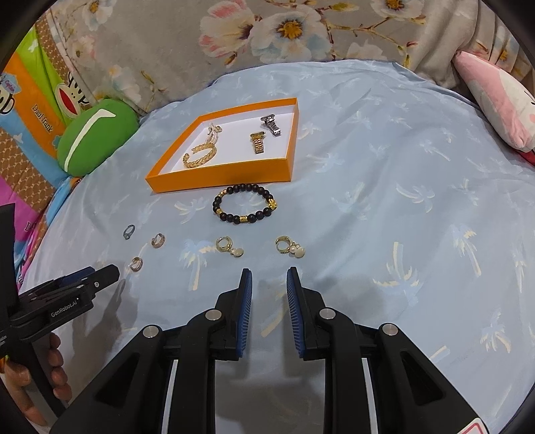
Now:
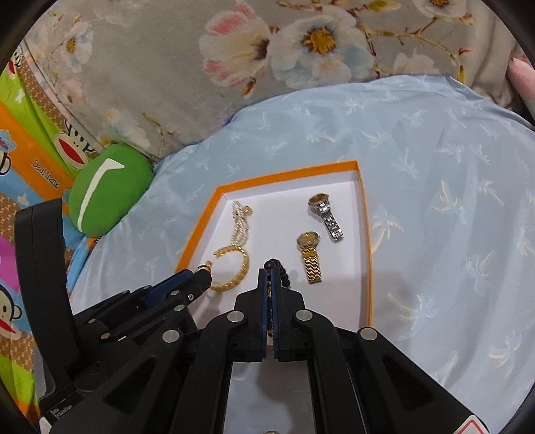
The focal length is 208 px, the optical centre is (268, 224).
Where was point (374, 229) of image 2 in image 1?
[301, 131]
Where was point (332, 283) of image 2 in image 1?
[270, 152]
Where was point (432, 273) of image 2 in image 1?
[340, 146]
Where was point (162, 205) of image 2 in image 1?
[148, 140]
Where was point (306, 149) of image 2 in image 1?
[266, 99]
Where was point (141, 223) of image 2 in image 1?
[128, 154]
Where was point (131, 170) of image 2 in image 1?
[121, 119]
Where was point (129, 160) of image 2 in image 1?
[120, 111]
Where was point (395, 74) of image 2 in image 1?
[348, 58]
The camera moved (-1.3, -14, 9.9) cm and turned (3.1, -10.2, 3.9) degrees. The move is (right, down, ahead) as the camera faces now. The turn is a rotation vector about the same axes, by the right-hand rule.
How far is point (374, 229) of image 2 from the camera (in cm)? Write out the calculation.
Same point in image 1: (301, 131)
Lens distortion: too large to triangulate
Depth by eye ≈ 19.2 cm
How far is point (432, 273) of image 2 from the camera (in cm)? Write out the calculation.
Same point in image 1: (340, 146)
Lens distortion: too large to triangulate
Depth by eye ≈ 13.5 cm
